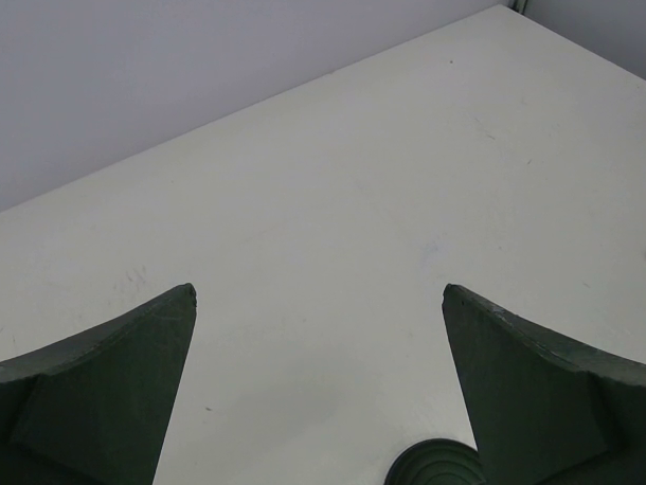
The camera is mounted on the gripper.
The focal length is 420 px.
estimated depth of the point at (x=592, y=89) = 0.658 m
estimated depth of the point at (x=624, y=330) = 0.432 m
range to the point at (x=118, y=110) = 0.594 m
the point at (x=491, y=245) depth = 0.506 m
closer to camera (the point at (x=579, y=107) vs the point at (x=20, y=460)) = The point at (x=20, y=460)
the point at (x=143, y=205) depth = 0.589 m
